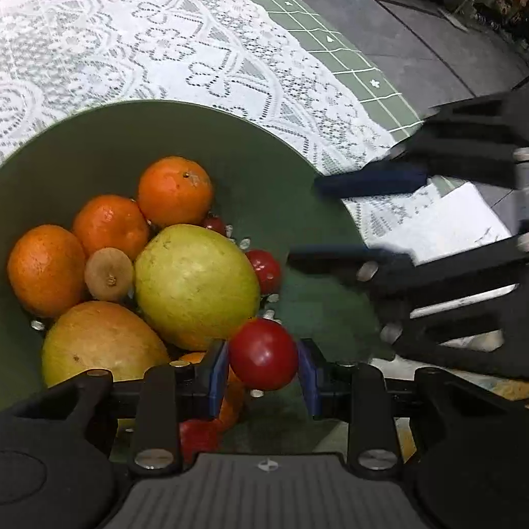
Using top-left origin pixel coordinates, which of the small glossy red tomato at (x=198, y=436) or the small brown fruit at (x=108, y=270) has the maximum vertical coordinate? The small glossy red tomato.
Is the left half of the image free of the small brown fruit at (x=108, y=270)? No.
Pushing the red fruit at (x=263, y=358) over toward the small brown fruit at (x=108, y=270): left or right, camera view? Left.
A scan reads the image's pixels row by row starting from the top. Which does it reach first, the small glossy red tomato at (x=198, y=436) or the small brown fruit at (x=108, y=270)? The small brown fruit.
